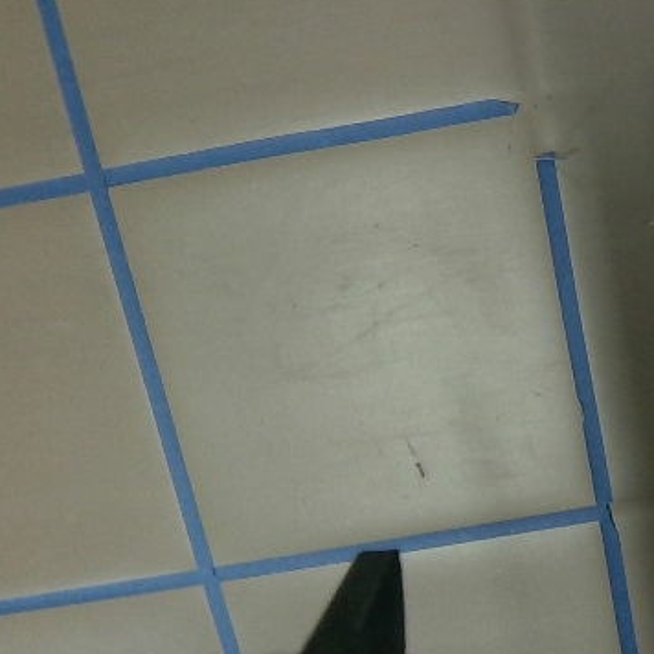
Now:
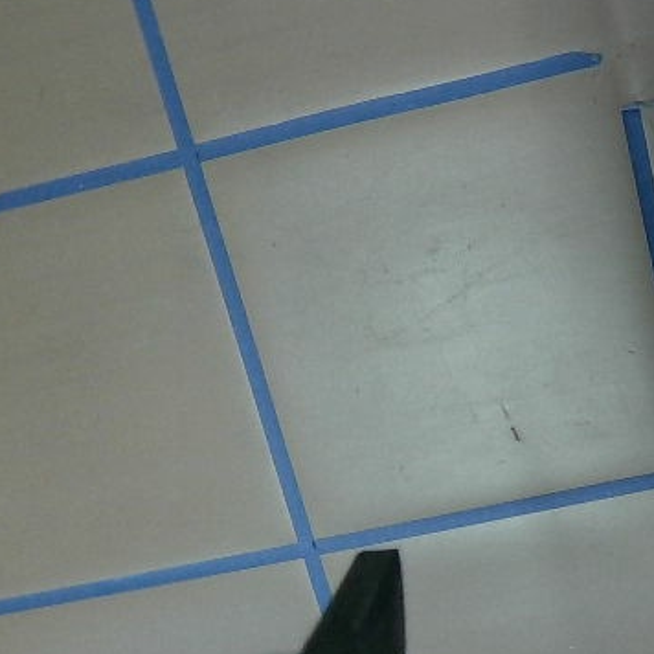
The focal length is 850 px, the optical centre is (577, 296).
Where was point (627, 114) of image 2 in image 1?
[541, 164]
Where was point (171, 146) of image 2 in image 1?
[78, 169]
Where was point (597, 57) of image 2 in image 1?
[514, 106]
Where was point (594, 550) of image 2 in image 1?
[495, 585]
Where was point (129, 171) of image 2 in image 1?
[33, 193]
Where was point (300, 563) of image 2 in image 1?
[199, 589]
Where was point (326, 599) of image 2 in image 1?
[225, 626]
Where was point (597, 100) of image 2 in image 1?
[512, 148]
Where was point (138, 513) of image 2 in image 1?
[34, 535]
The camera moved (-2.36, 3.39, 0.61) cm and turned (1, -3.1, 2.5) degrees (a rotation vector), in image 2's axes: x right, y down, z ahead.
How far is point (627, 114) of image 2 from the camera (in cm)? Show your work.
In image 1: (541, 164)
Lens distortion: small
With the camera's turn undone = (541, 164) rotated by (-1, 3.1, -2.5) degrees = (582, 180)
Disparity in y = 180 - 114 = 66 px
Pixels from centre = 180 - 296 = -116 px
Depth = (focal length * move down - pixels from centre * move ahead) / disparity = (850 * 3.39 - (-116) * 0.61) / 66 = (2881.5 - (-70.76)) / 66 = 2952.26 / 66 = 44.7 cm
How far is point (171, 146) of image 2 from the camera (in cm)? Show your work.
In image 1: (78, 169)
Lens distortion: small
With the camera's turn undone = (78, 169) rotated by (-1, 3.1, -2.5) degrees = (134, 208)
Disparity in y = 208 - 146 = 62 px
Pixels from centre = 208 - 296 = -88 px
Depth = (focal length * move down - pixels from centre * move ahead) / disparity = (850 * 3.39 - (-88) * 0.61) / 62 = (2881.5 - (-53.68)) / 62 = 2935.18 / 62 = 47.3 cm
